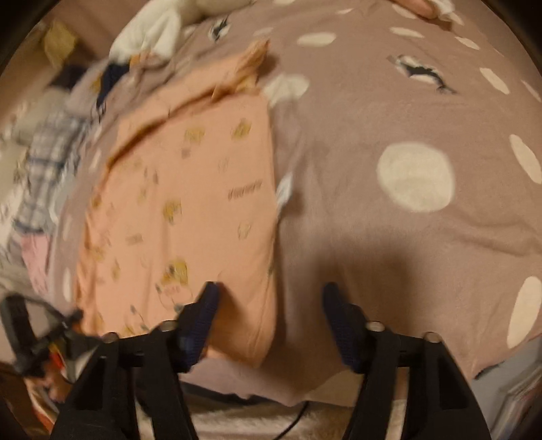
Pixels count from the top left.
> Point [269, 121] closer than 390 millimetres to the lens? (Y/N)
Y
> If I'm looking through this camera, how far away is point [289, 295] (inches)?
5.3
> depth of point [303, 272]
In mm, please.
137
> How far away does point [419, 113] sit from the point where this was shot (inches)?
5.6
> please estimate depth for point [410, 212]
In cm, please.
12.3
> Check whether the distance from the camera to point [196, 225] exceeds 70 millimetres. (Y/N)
Y
